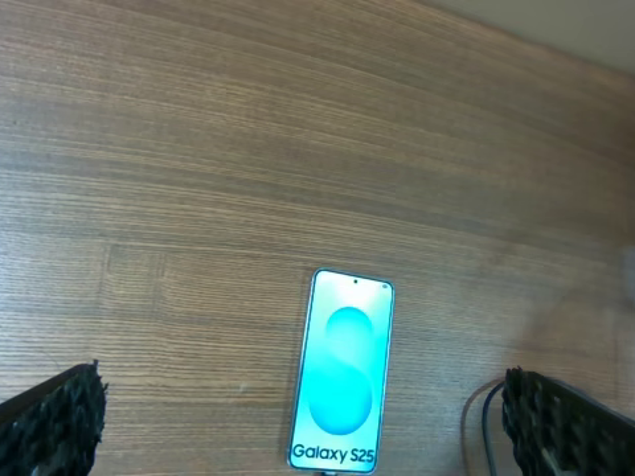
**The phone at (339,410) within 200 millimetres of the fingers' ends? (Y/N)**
N.

